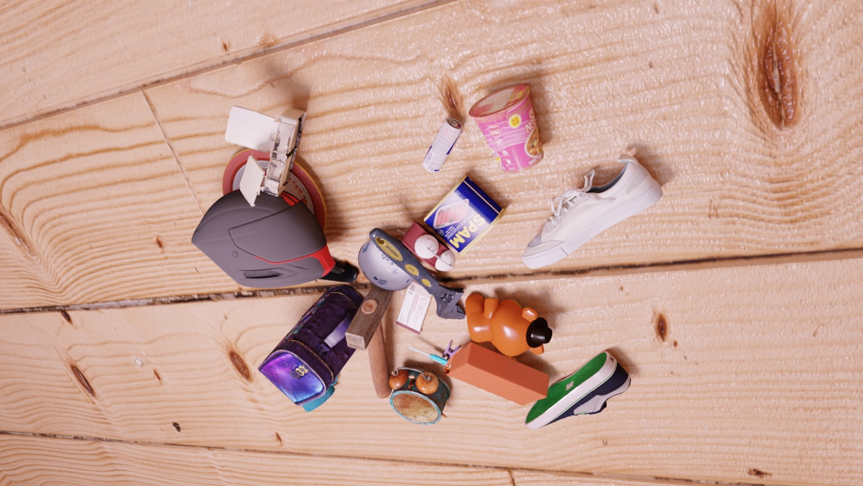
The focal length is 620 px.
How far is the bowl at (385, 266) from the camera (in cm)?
116.6
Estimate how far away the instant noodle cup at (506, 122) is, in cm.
93.8
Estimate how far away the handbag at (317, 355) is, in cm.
123.8
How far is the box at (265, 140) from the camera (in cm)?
102.8
